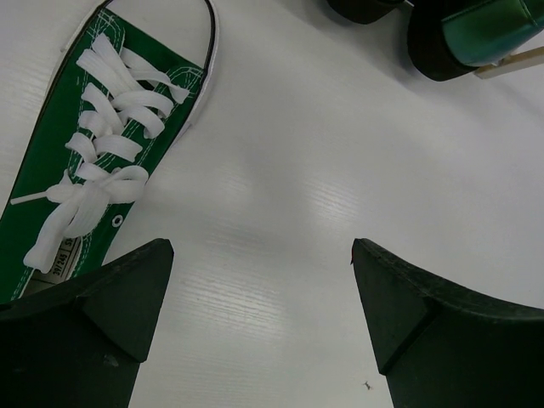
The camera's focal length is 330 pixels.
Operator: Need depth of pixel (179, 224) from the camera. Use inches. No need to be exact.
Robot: Estimated at 11 inches.
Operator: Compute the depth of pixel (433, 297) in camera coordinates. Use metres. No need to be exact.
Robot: About 0.08 metres.
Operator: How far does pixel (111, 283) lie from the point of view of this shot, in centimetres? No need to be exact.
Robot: That's 10 centimetres.
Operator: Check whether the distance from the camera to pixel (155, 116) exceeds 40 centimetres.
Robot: No.
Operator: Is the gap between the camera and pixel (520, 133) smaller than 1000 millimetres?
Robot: Yes.
